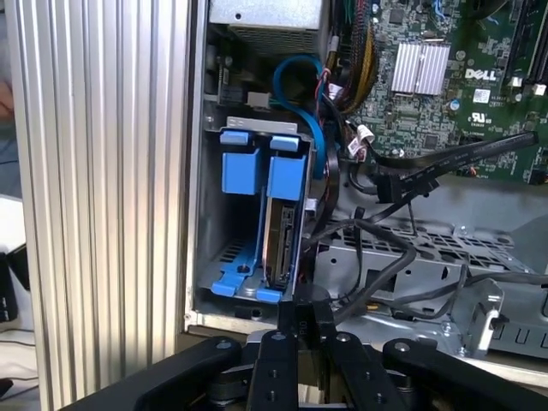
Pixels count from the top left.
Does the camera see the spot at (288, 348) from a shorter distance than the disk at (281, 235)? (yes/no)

Yes.

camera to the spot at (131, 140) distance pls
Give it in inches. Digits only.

15.1

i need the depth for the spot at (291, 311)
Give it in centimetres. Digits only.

14.5

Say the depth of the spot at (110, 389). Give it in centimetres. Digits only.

8.4

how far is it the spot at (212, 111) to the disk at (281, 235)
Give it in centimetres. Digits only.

9.5

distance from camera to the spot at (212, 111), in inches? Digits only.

8.9

